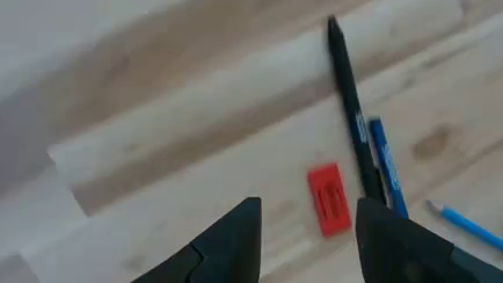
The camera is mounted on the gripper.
Before the grasp: does the red eraser at (326, 182) fit within a 5 centimetres grip aperture? Return a boolean.
True
If you measured the red eraser at (326, 182) with a tape, what would you get along its longest side? (in cm) Just the number.
4.8
What's the distance from my viewpoint to the black pen at (336, 38)? (in cm) Just the number.
23.3
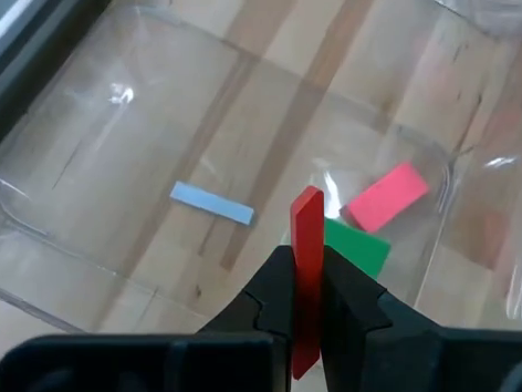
What's the distance from my viewpoint to the green eraser at (357, 245)? (in cm) Just the number.
18.0
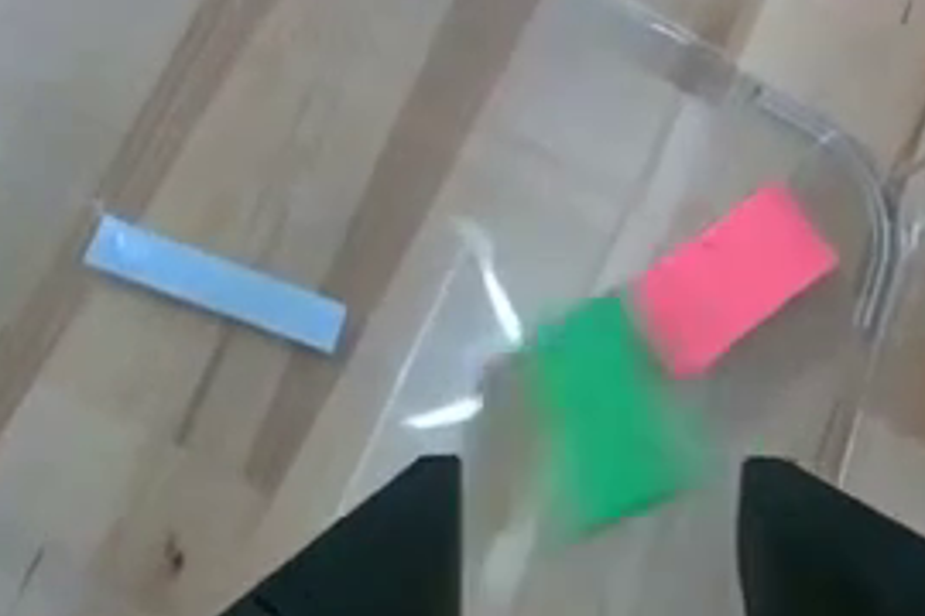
What's the distance from my viewpoint to the green eraser at (614, 426)? (in cm) Just the number.
20.4
